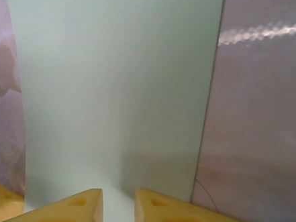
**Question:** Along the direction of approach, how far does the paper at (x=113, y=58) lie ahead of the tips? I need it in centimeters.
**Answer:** 1.4 centimeters

